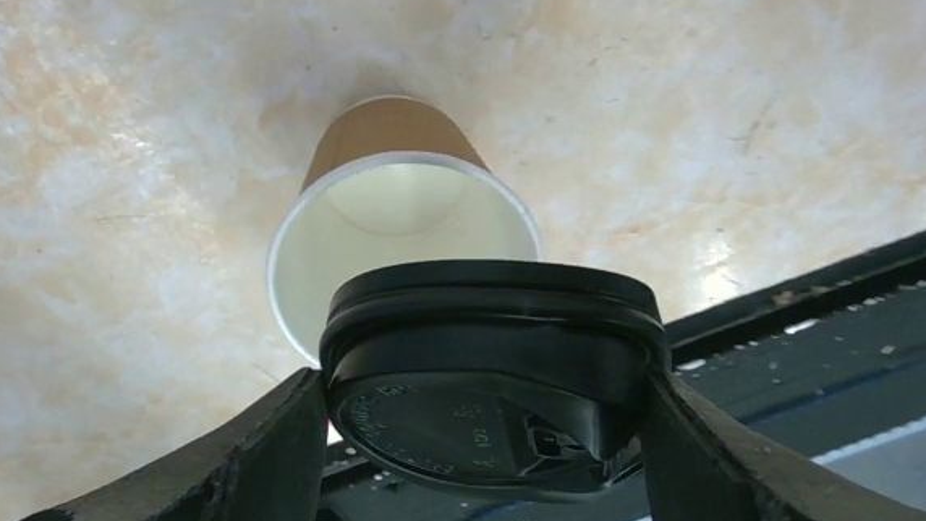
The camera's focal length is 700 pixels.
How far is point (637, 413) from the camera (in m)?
0.137
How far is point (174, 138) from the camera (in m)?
0.275
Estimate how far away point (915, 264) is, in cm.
38.3
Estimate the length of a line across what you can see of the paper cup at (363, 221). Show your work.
Physical size ≈ 7.3 cm
Opposite edges: (268, 268), (485, 163)
Apparent size = √((485 - 268)² + (268 - 163)²) = 241 px
